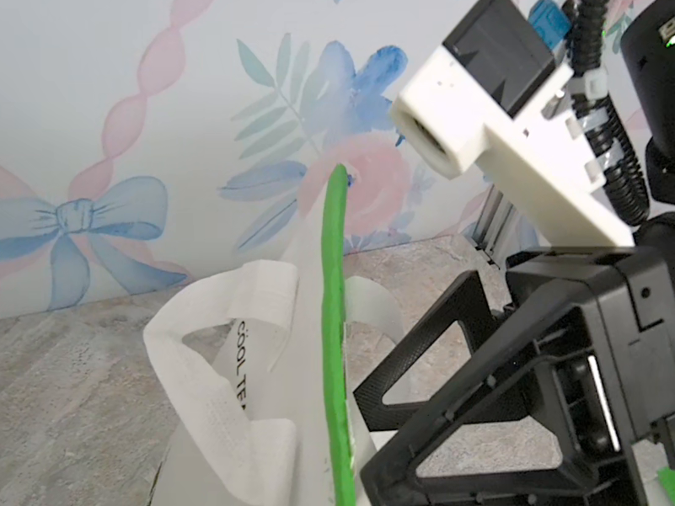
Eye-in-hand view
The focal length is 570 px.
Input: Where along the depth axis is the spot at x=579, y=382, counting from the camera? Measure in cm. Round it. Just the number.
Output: 14
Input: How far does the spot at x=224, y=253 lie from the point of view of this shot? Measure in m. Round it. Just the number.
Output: 0.61
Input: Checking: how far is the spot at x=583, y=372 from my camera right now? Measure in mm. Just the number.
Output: 140
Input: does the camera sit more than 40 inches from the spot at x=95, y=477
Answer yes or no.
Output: no
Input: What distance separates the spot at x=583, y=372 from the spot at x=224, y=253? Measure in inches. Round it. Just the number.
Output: 20
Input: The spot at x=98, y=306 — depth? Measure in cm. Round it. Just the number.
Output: 55
